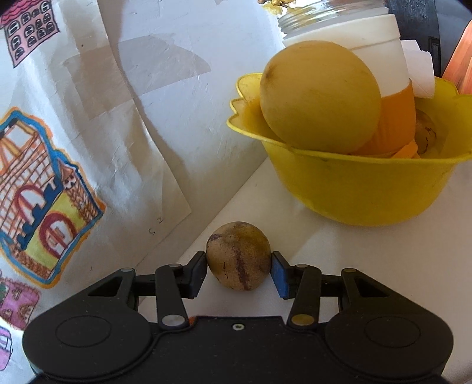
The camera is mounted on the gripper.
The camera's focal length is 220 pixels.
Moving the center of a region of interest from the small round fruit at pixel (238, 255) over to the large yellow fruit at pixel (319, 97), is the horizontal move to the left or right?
right
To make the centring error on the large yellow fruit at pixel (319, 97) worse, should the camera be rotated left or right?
left
